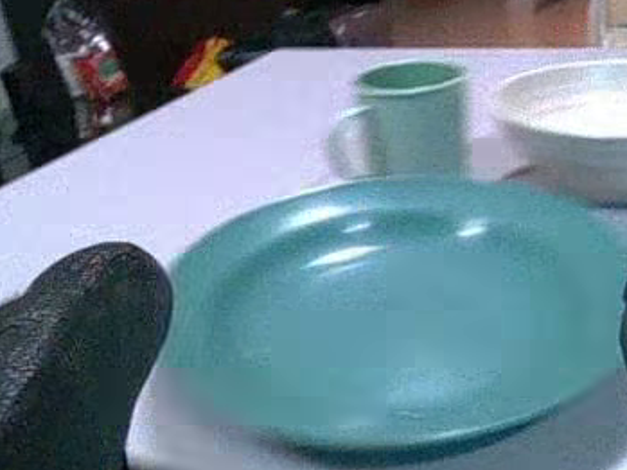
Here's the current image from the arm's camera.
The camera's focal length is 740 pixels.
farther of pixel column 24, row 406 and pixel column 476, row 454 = Pixel column 476, row 454
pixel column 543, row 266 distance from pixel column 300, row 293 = 13 cm
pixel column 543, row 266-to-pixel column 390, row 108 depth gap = 10 cm
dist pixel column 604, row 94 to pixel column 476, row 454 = 33 cm
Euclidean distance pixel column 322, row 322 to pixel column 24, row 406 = 30 cm
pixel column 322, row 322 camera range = 36 cm
